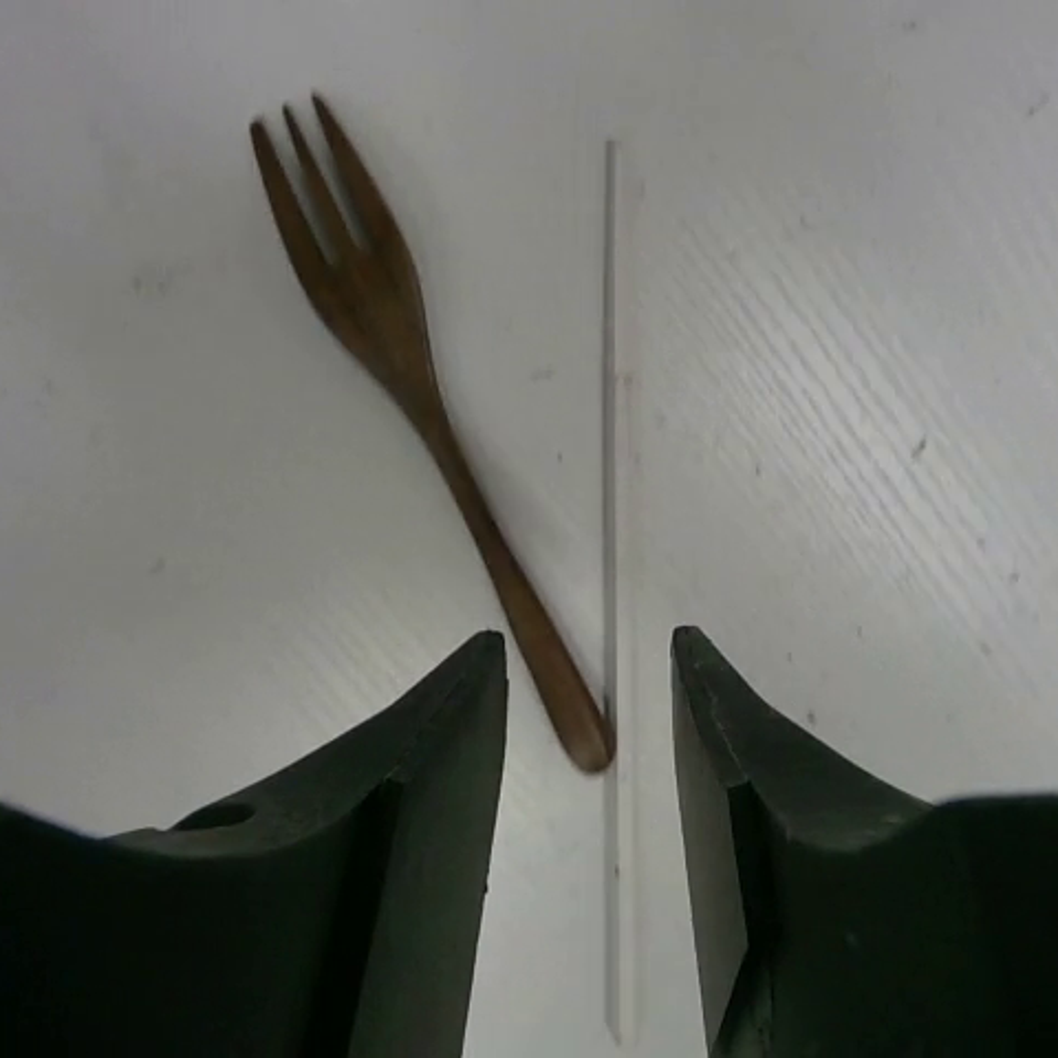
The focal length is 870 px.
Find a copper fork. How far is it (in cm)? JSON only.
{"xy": [358, 274], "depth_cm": 18.6}
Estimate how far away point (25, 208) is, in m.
0.18
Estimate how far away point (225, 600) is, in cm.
20.3
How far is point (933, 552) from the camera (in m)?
0.22
